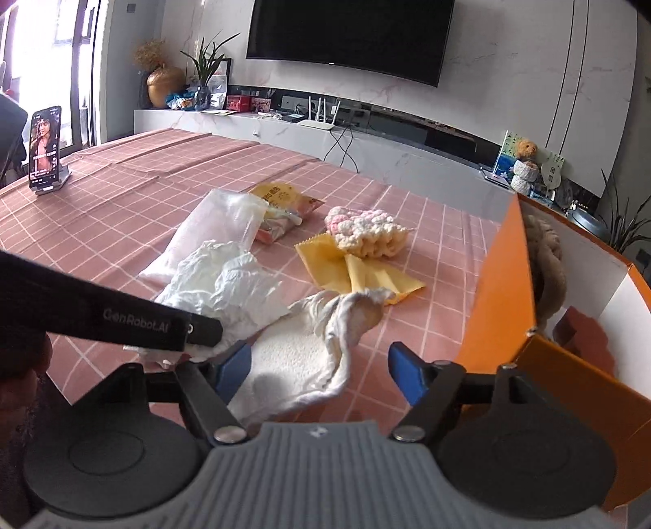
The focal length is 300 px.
<question>What depth would a depth sensor at the camera report for the surface at (444, 327)? Tell me briefly.</question>
<answer>That's 0.270 meters.</answer>
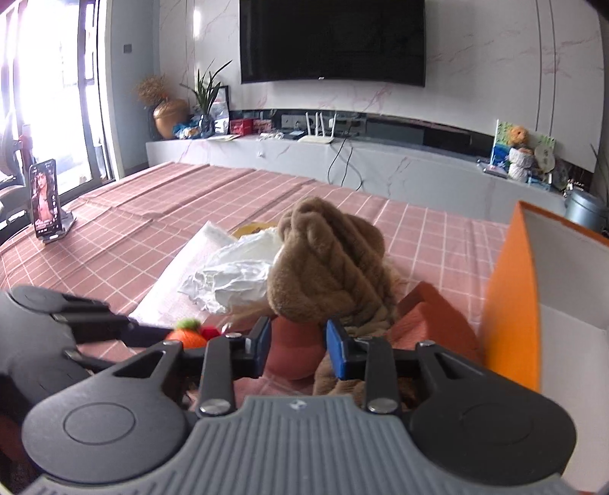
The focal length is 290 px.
<question>What depth would a depth sensor at the camera report for the surface at (281, 71)? Tell me briefly.</question>
<answer>That's 1.481 meters.</answer>
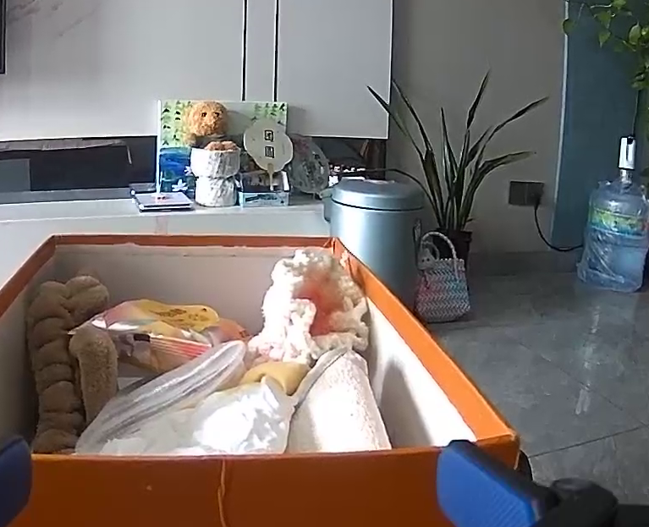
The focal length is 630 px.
<question>What depth would a depth sensor at the camera report for the surface at (558, 256)? Tell me briefly.</question>
<answer>That's 2.353 meters.</answer>
